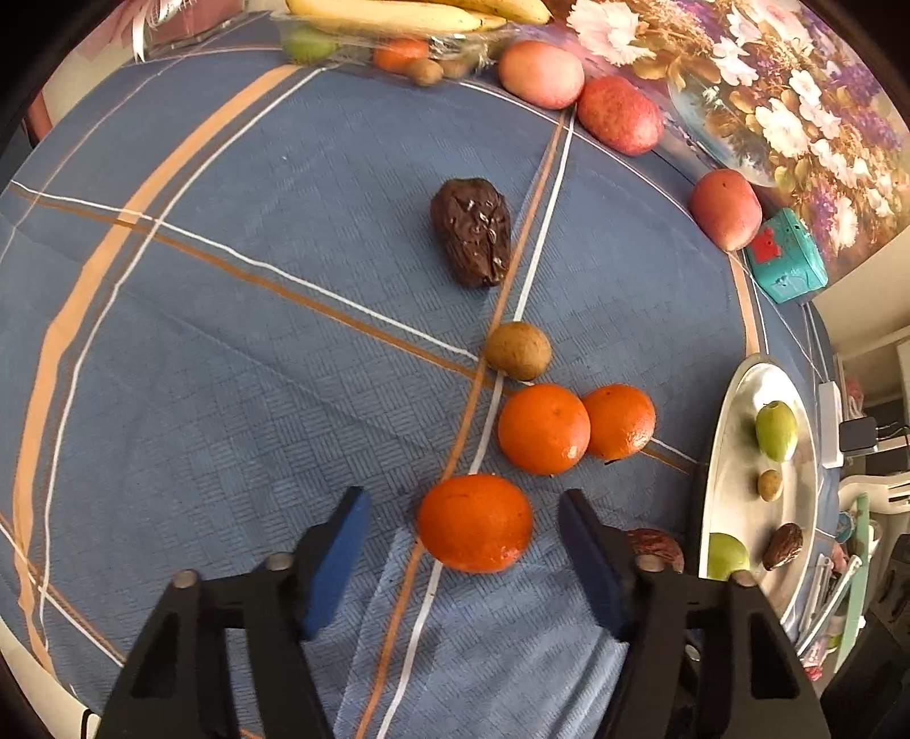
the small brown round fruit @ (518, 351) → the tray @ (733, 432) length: 19.0 cm
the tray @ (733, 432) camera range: 19.5 cm
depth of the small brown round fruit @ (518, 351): 13.3 cm
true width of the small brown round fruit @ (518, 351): 2.7 cm
